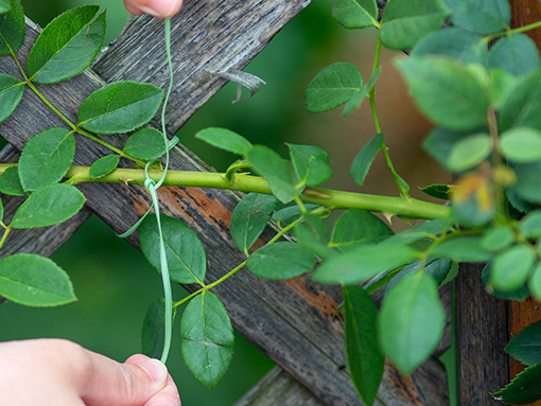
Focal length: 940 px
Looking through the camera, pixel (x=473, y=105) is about 29.3 cm away.
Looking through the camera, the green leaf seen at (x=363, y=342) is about 37.5 cm away.
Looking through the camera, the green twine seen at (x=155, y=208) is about 41.2 cm away.
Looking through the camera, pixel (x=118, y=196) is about 46.5 cm away.
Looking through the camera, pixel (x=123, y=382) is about 37.6 cm away.
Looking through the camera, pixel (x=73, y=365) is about 35.4 cm away.
